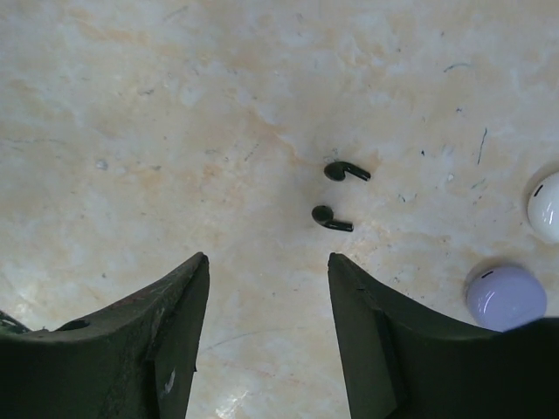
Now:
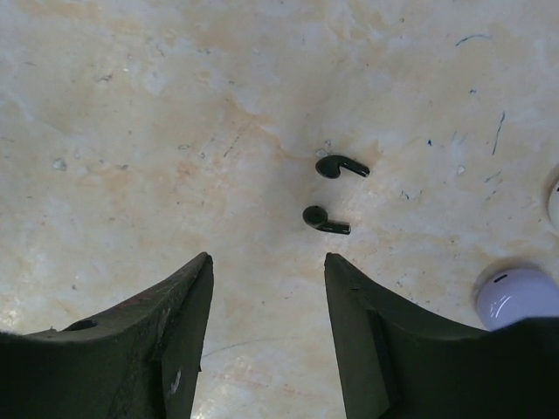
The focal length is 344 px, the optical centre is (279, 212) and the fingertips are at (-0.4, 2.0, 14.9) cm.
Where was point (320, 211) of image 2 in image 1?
[326, 210]
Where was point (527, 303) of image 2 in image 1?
[510, 299]
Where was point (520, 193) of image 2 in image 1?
[502, 198]
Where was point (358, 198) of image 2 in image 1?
[360, 200]
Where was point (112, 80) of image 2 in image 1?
[153, 94]
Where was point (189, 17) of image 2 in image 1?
[221, 44]
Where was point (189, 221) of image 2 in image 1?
[212, 217]
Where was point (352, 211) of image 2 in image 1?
[355, 211]
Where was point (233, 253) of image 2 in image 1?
[249, 247]
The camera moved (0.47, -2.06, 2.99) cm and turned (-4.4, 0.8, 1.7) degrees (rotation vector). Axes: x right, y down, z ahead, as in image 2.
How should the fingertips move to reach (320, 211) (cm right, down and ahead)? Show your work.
Same point in image 1: (326, 210)
Lens distortion: small
With the camera's turn undone = (326, 210) rotated by (4.4, -0.8, -1.7) degrees = (321, 182)
Parallax in y = 182 - 211 = -29 px
Pixels from centre = 182 - 212 = -30 px
Depth = (focal length * move down - pixels from centre * move ahead) / parallax = (344 * (-2.06) - (-30) * 2.99) / (-29) = (-708.64 - (-89.7)) / (-29) = -618.94 / (-29) = 21.3 cm
Right of the camera = (x - centre x) * depth / focal length = (320 - 279) * 21.3 / 344 = 2.5 cm
Down from the camera = (y - centre y) * depth / focal length = (211 - 212) * 21.3 / 344 = -0.1 cm
Offset = (right, down, depth) - fingertips = (2.5, -0.1, 21.3) - (-0.4, 2.0, 14.9) = (2.9, -2.1, 6.4) cm
Between the fingers? no
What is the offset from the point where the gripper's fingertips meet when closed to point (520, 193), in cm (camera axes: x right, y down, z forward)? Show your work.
Same point in image 1: (502, 198)
Lens distortion: small
With the camera's turn undone = (502, 198) rotated by (4.4, -0.8, -1.7) degrees = (496, 165)
Parallax in y = 165 - 193 = -28 px
Pixels from centre = 165 - 212 = -47 px
Depth = (focal length * move down - pixels from centre * move ahead) / parallax = (344 * (-2.06) - (-47) * 2.99) / (-28) = (-708.64 - (-140.53)) / (-28) = -568.11 / (-28) = 20.3 cm
Right of the camera ~ 14.4 cm
Down from the camera ~ -1.1 cm
Offset = (right, down, depth) - fingertips = (14.4, -1.1, 20.3) - (-0.4, 2.0, 14.9) = (14.8, -3.1, 5.4) cm
Between the fingers? no
